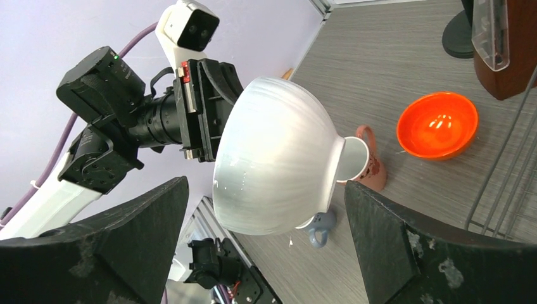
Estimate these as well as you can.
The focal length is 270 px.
To keep clear of the small mug @ (321, 223), which way should the gripper head, right or left, from the camera's view? left
After spinning the image a full circle, would the dish rack @ (502, 215) lie right or left of centre? right
Between the dish rack @ (502, 215) and the image centre, which has the smaller pixel x-coordinate, the centre or the object? the centre
To close the horizontal gap between the small mug @ (321, 223) and the gripper by moving only the gripper, should it be shifted right or left? right
